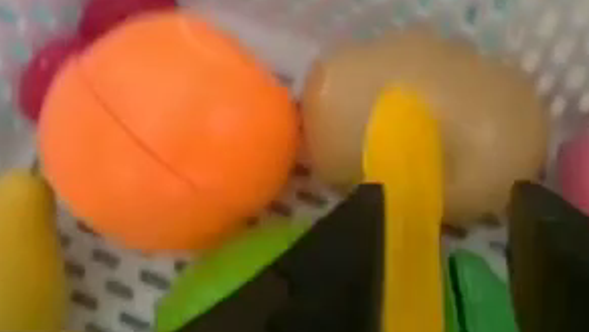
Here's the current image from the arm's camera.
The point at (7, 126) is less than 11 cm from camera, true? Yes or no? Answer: no
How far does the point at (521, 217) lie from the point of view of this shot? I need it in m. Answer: 0.092 m
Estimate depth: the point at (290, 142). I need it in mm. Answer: 140 mm
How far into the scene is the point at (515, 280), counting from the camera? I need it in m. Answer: 0.097 m
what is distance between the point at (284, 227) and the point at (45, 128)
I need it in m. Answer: 0.053 m
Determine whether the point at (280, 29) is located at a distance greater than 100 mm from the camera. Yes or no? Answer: yes
